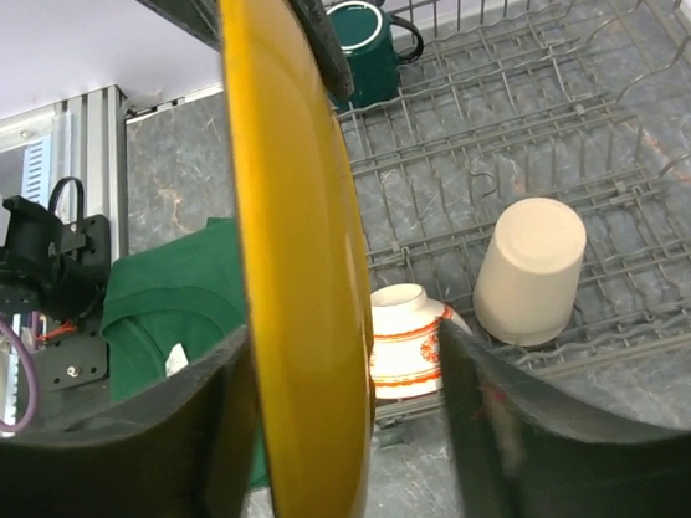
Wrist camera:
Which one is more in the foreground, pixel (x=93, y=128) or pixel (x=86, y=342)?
pixel (x=86, y=342)
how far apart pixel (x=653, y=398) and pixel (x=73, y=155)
0.703 m
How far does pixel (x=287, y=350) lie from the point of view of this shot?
0.067 m
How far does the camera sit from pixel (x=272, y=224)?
0.065 m
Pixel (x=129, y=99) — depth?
0.695 m
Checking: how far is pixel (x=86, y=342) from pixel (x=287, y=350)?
0.513 m
